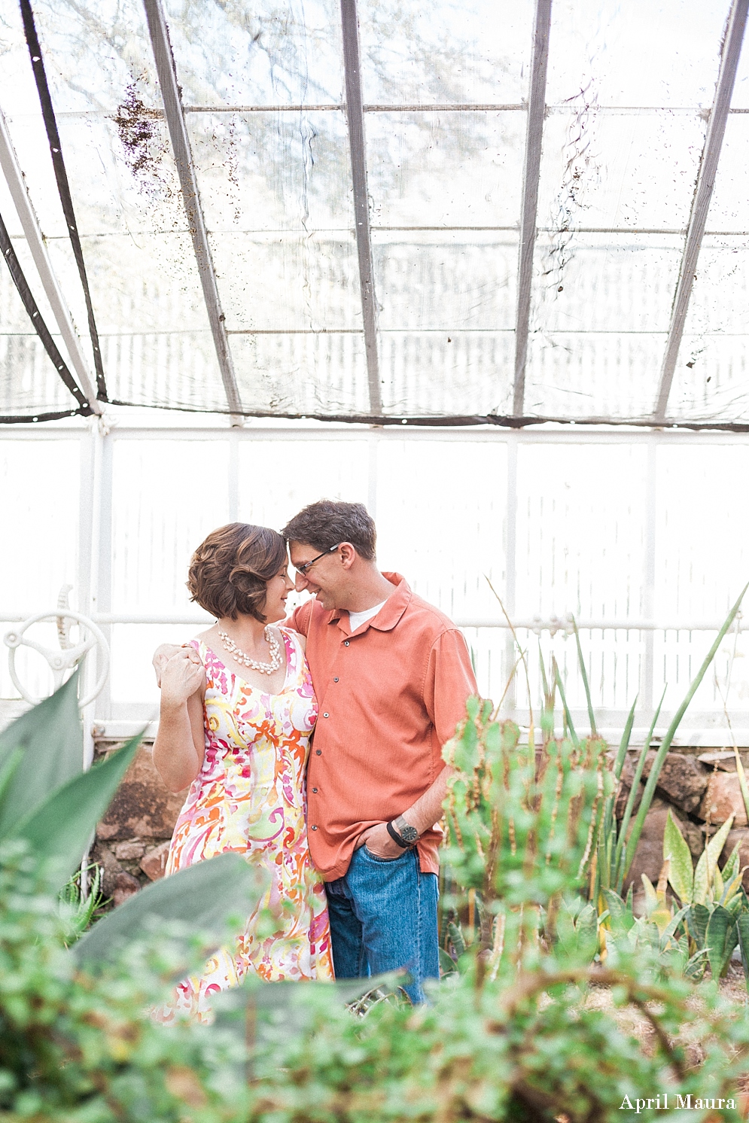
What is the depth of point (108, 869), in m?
3.352
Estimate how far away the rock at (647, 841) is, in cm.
333.0
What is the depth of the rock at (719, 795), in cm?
335.2
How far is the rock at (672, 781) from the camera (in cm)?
338.3
